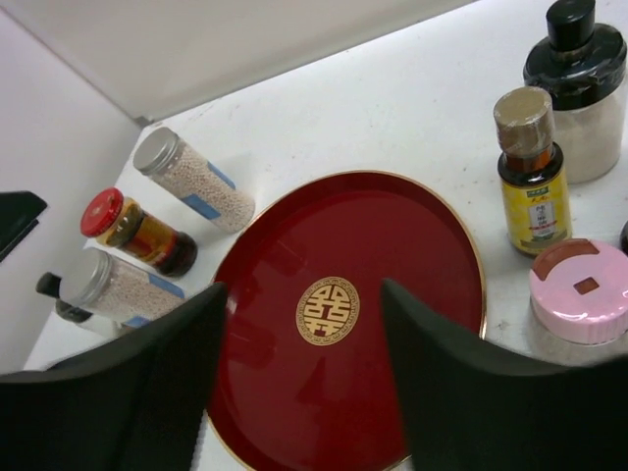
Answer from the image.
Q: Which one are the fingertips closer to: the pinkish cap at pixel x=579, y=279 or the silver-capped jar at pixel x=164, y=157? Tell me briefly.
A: It's the pinkish cap.
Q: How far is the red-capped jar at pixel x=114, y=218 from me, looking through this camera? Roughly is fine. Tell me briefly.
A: Estimated at 437 mm.
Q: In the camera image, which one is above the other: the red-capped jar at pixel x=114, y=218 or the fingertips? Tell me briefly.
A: The red-capped jar at pixel x=114, y=218 appears above the fingertips in the camera image.
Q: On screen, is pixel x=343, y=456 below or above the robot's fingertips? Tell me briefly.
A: Pixel x=343, y=456 appears below the robot's fingertips in the picture.
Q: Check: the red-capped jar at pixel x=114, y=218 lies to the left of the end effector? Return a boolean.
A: True
